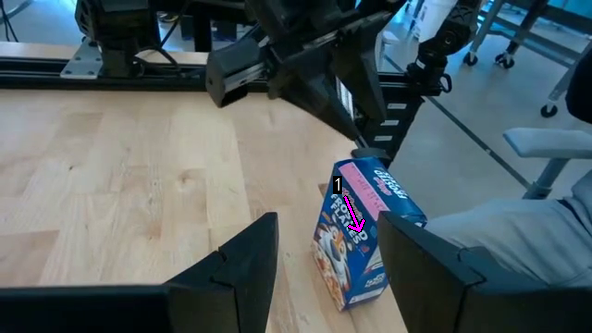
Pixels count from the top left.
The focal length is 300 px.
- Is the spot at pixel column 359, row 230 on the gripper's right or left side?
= right
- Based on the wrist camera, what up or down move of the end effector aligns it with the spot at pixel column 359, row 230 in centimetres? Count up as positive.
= -6.1
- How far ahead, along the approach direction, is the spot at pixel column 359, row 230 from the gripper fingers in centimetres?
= 9.3
